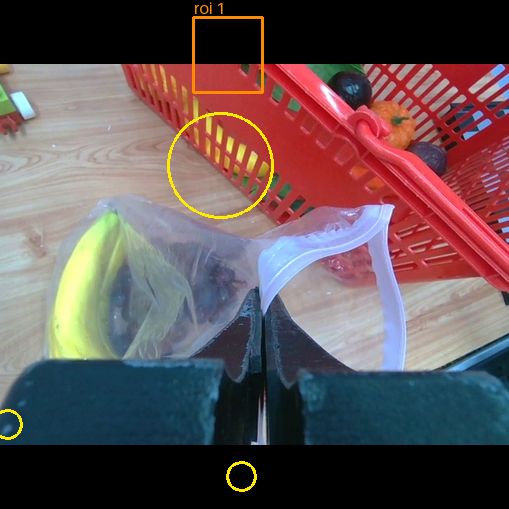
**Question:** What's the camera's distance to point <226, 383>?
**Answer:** 3.7 cm.

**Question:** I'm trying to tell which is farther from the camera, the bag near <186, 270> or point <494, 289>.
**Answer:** That's point <494, 289>.

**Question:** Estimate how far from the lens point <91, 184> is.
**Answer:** About 39.3 cm from the camera.

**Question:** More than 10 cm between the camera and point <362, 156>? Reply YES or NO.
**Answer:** YES

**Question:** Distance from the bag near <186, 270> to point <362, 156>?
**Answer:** Around 21.6 cm.

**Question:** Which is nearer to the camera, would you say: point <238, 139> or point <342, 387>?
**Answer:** I'd say point <342, 387>.

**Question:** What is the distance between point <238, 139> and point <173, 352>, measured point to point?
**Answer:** Looks like 21.6 cm.

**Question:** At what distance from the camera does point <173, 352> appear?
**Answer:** Somewhere near 34.1 cm.

